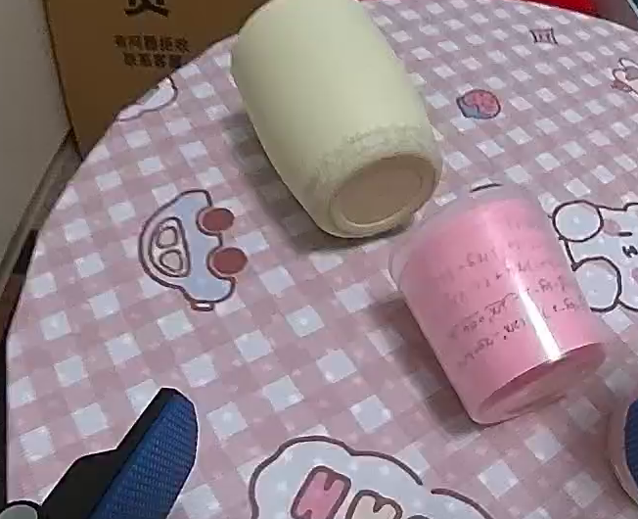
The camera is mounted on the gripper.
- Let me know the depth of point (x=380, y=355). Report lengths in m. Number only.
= 0.238
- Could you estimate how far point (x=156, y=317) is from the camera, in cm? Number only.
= 24.5
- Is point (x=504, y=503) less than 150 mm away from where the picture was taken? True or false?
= false
